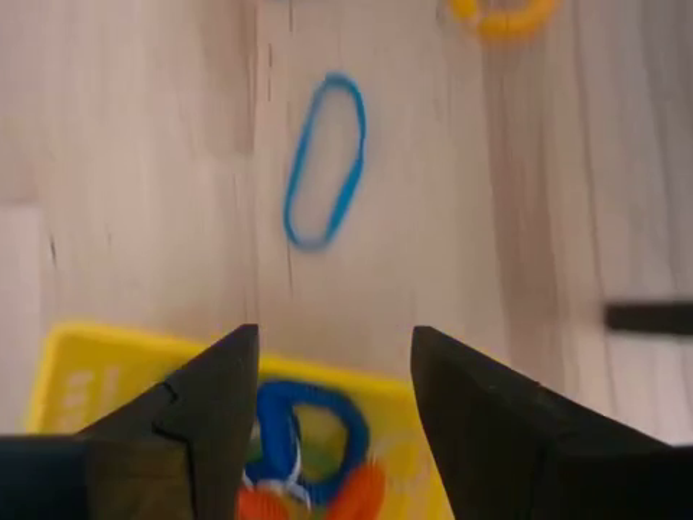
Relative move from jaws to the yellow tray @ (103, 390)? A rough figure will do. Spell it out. Left: eight centimetres, then down: five centimetres, then forward: five centimetres
